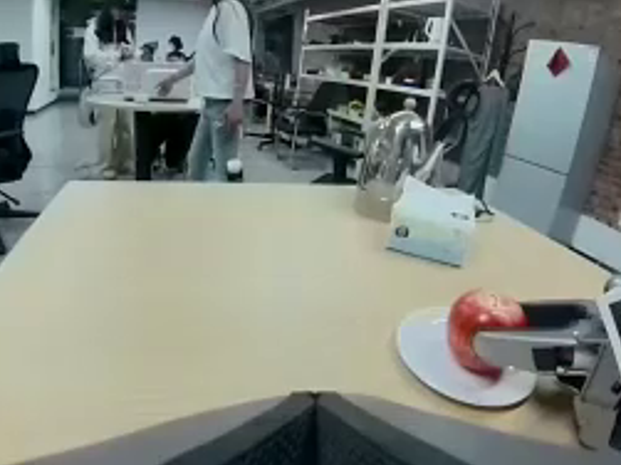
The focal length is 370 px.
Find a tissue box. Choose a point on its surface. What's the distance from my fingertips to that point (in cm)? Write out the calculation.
Where the fingertips would meet: at (332, 389), depth ~ 11.0 cm
Tissue box: at (431, 221), depth ~ 56.1 cm
Ahead = object depth - fingertip depth = 56.1 - 11.0 = 45.1 cm
Right of the fingertips ~ 18.5 cm
Down from the fingertips ~ -4.7 cm
Straight-line distance = sqrt(ahead**2 + right**2 + down**2) = sqrt(45.1**2 + 18.5**2 + (-4.7)**2) = 49.0 cm
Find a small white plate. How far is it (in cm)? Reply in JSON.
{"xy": [419, 340], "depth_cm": 37.3}
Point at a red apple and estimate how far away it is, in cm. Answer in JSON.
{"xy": [481, 307], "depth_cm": 32.4}
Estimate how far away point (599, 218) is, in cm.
242.5
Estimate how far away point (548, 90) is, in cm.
217.3
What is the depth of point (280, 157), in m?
4.288
